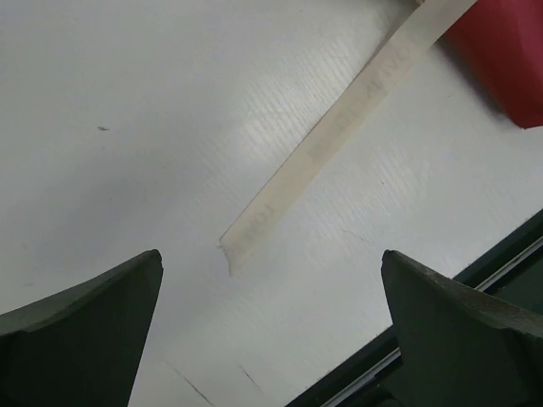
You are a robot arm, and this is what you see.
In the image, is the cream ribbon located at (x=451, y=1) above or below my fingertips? above
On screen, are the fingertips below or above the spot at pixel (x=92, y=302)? above
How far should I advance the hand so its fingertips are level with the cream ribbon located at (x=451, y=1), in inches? 7.4 inches
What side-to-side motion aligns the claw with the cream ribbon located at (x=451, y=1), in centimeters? 12.0 centimeters right
